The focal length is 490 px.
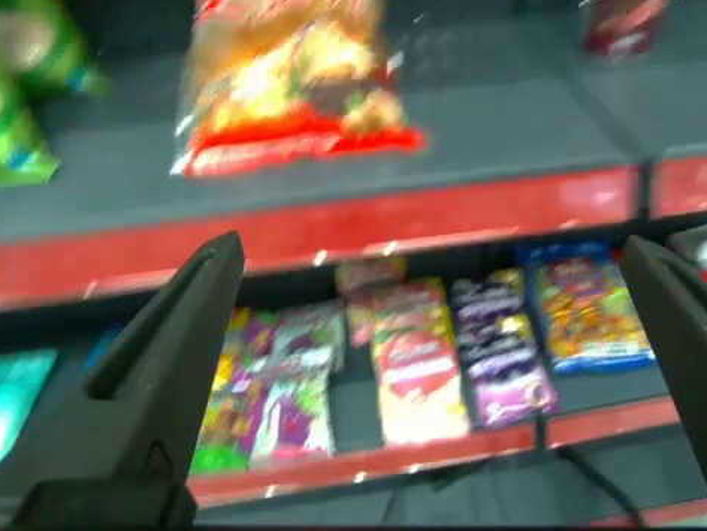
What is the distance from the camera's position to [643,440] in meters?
0.97

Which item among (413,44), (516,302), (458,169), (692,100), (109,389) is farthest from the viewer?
(516,302)

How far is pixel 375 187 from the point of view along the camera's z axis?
1.129ft

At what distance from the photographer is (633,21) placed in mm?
431

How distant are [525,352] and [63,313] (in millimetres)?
721

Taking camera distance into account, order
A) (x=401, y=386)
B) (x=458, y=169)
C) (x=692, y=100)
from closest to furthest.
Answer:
(x=458, y=169)
(x=692, y=100)
(x=401, y=386)

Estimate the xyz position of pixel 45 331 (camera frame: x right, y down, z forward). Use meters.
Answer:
(-0.476, 0.104, 0.816)

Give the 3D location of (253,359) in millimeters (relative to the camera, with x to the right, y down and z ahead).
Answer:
(-138, 135, 712)

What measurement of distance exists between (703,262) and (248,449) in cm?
72.4

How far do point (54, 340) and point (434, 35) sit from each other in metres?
0.71

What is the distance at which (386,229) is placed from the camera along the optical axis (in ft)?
1.15

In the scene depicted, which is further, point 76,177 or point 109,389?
point 76,177

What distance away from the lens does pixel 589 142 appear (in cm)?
35.7

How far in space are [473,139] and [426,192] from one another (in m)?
0.07

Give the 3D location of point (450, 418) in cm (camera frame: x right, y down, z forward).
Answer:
(12.9, 20.0, 62.7)

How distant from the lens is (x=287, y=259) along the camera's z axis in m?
0.36

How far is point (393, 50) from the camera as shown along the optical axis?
0.51 meters

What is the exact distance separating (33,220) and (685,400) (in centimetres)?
39.8

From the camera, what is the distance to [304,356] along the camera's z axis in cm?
69.9

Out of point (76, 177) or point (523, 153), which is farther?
point (76, 177)

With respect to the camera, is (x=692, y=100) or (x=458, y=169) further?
(x=692, y=100)

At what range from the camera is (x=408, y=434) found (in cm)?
62.2

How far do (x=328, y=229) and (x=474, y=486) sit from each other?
31.06 inches
